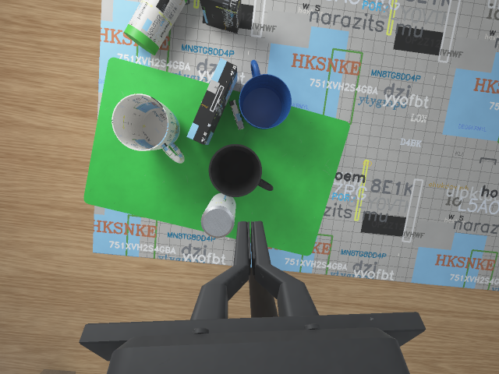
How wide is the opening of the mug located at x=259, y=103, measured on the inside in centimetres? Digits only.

9

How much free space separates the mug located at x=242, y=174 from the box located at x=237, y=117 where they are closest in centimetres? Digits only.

3

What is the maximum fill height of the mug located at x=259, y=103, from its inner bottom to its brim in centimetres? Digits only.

7

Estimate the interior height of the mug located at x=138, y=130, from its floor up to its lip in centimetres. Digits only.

11

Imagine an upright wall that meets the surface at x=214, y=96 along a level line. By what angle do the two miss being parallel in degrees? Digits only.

90

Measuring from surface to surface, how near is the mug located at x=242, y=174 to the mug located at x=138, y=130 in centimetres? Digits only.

5

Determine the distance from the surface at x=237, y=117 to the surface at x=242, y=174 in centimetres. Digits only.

11

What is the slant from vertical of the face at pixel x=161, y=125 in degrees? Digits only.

90

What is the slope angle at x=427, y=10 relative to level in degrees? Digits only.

0

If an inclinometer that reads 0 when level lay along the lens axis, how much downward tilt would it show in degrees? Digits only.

82

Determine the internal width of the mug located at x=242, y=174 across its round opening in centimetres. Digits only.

8

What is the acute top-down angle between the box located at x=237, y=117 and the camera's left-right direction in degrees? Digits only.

71

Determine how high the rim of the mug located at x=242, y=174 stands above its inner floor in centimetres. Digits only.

10

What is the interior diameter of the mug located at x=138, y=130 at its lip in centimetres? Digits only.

8

